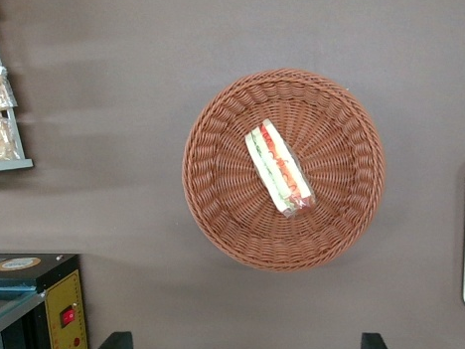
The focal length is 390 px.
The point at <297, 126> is 1.6 cm above the table.
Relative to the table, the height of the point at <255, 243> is 2.6 cm.
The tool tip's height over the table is 46.6 cm.
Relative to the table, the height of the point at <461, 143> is 0.0 cm.
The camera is 61.5 cm above the table.
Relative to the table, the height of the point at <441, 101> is 0.0 cm.
